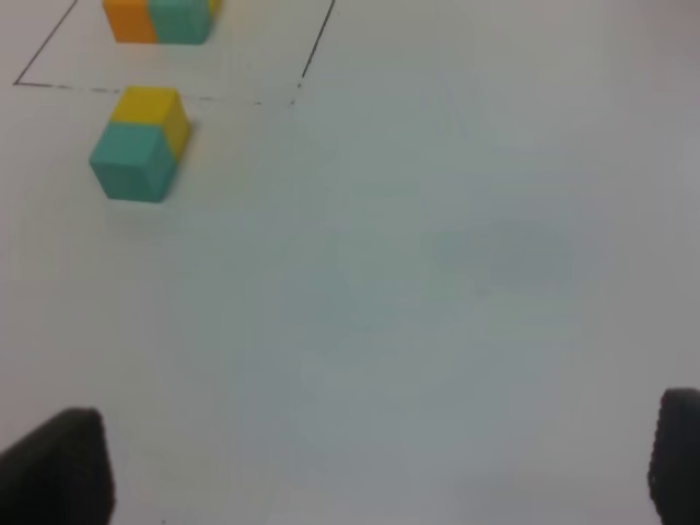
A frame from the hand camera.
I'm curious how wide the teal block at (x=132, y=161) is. 57 mm
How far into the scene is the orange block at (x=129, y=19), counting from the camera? 541 mm
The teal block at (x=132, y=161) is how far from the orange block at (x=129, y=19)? 180 mm
